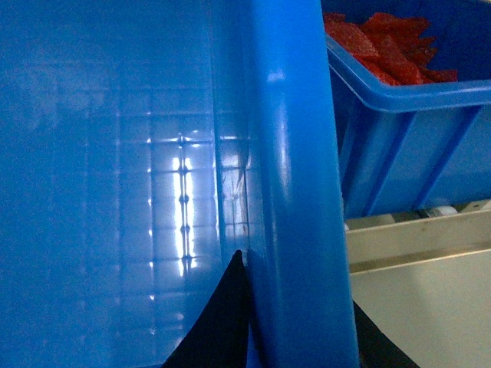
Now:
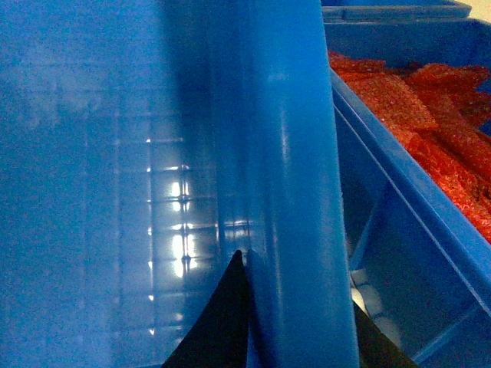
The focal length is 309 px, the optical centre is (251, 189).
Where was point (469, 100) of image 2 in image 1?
[413, 43]
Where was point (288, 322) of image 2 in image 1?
on the gripper
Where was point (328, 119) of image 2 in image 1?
on the gripper
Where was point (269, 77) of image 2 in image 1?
moved
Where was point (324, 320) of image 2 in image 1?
on the gripper
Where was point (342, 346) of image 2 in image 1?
on the gripper
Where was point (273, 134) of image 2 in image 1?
moved
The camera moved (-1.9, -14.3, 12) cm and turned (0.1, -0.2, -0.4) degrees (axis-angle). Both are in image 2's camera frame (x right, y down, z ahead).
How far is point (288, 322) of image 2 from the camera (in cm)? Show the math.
In image 1: it moves with the camera, so can't triangulate
Depth by eye ≈ 6.0 cm
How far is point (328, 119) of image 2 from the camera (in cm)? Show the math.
In image 1: it moves with the camera, so can't triangulate
Depth by eye ≈ 6.4 cm
